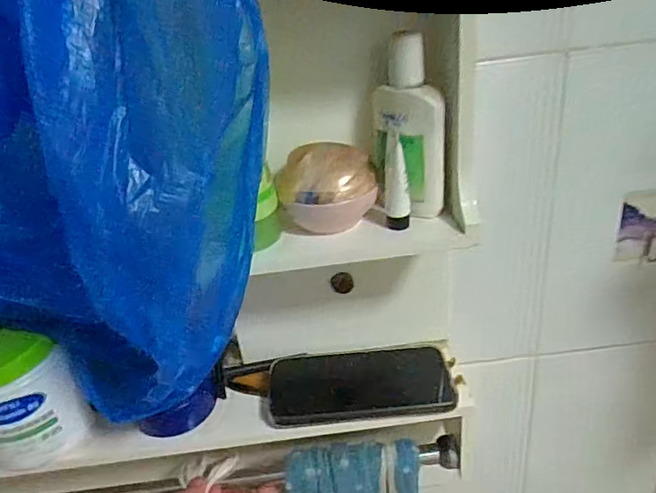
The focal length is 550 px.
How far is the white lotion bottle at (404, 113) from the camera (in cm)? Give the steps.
Edge pixels: (413, 31), (413, 215)
Actual size ~ 12.8 cm
Size in pixels = 215 - 31 = 184 px
Distance = focal length * actual size / size in pixels = 550 * 12.8 / 184 = 38.3 cm
